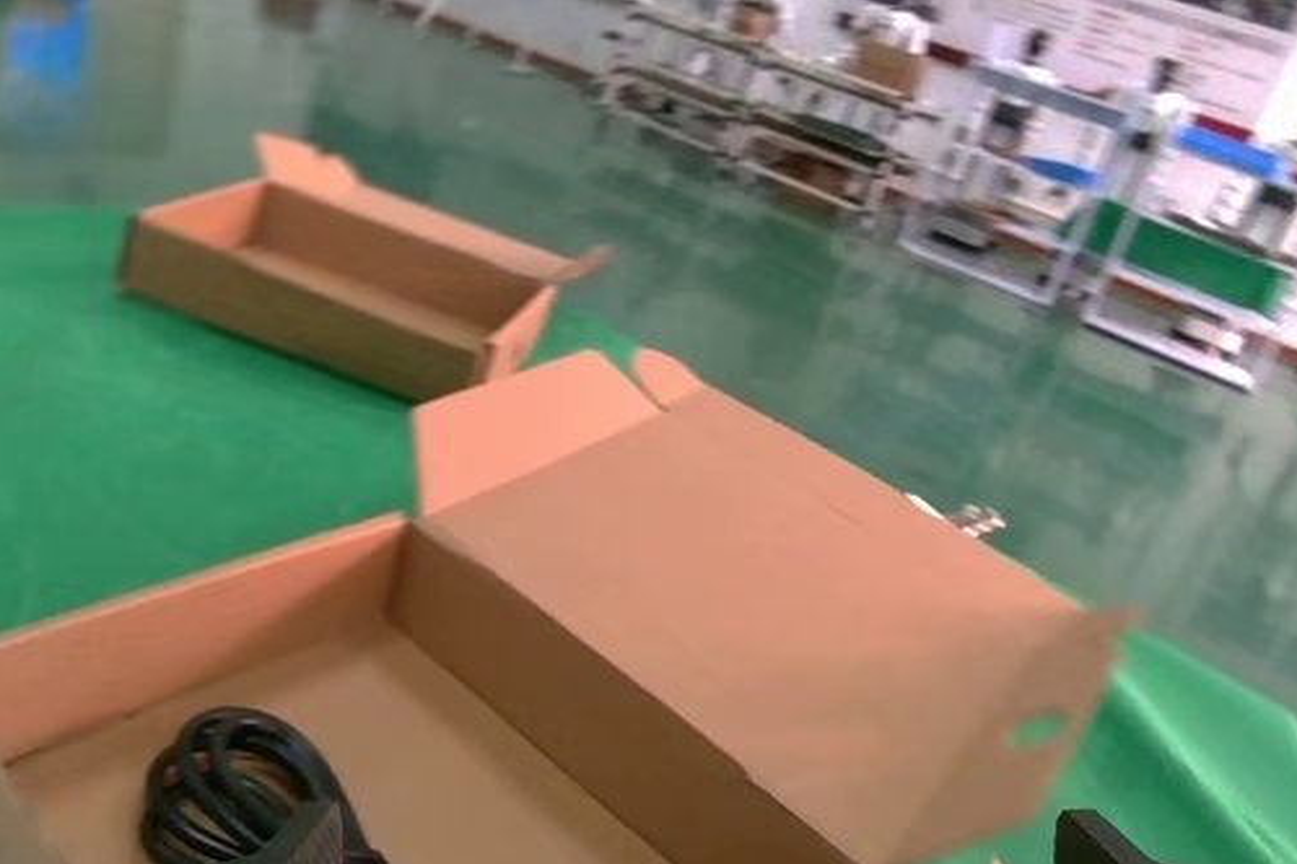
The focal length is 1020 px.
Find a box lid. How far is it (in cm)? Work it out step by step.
Location: (859, 652)
Edge pixels: (415, 416), (1055, 775)
Apparent size = √((1055 - 415)² + (775 - 416)²) = 734 px
Actual size ≈ 29.8 cm
Depth = focal length × actual size / apparent size = 1020 × 29.8 / 734 = 41.4 cm
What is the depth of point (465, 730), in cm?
40.5
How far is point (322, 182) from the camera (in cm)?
89.7
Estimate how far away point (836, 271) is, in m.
4.937
